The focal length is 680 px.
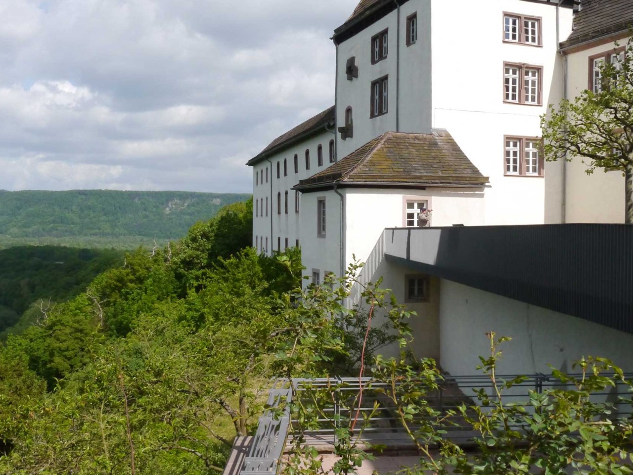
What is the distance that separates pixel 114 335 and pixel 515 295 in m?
49.8

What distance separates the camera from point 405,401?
484 cm

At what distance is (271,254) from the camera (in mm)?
41734

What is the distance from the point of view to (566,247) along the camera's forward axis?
1026 cm

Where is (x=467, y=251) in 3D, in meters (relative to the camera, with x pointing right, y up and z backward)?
(3.17, -0.30, -14.35)

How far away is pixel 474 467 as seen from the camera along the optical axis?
12.0 ft

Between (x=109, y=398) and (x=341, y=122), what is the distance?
20786 millimetres

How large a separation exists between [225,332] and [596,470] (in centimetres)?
1379

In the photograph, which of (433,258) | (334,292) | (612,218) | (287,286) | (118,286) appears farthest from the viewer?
(118,286)

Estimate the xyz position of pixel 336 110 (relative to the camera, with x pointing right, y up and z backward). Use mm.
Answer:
(901, 5752, -30772)

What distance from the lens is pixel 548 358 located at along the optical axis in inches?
515

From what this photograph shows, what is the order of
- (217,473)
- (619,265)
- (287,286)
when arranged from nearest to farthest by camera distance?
(619,265), (217,473), (287,286)

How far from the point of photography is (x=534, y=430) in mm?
3491

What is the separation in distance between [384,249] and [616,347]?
10.6 metres

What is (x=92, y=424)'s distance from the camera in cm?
1039

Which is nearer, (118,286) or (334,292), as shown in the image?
(334,292)

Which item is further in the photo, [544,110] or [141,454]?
[544,110]

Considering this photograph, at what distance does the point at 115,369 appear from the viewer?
10653 millimetres

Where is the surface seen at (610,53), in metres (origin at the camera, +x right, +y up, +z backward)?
(9.35, 5.85, -21.68)

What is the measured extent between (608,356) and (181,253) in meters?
48.6

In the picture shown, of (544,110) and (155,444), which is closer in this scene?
(155,444)

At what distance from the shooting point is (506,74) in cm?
2351

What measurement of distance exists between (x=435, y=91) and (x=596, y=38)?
17.8 feet
